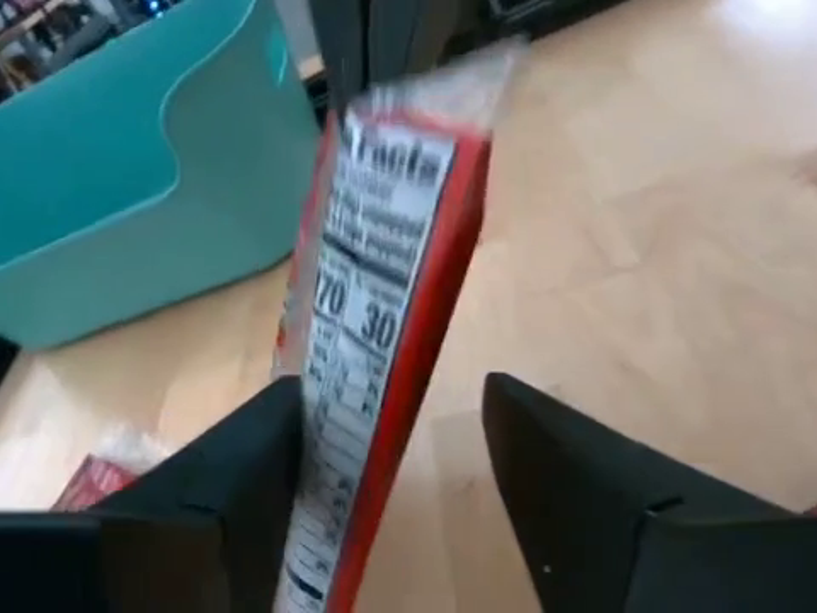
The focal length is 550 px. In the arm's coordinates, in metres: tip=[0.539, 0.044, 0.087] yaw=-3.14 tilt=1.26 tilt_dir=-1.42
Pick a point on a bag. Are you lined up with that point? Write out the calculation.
Bag: at (383, 256)
Where the gripper would land, going straight down: (395, 408)
Offset right in the image ≈ 0.013 m (measured in the arm's xy plane; from this camera angle, the point appears left of the landing spot)
Offset up in the image ≈ -0.004 m
Image right, in the arm's axes = (cos(yaw), sin(yaw)) = (cos(-3.14), sin(-3.14)) = (-1.000, -0.002)
Image up, in the arm's axes = (-sin(yaw), cos(yaw)) = (0.002, -1.000)
Move = offset right × image right + offset up × image up = 0.013 × (-1.000, -0.002) + (-0.004) × (0.002, -1.000) = (-0.013, 0.004) m
New position = tip + move = (0.539, 0.044) + (-0.013, 0.004) = (0.526, 0.048) m
Length of the move = √((-0.013)² + 0.004²) = 0.014 m
Lined up (within 0.02 m)? 0.014 < 0.02, so yes
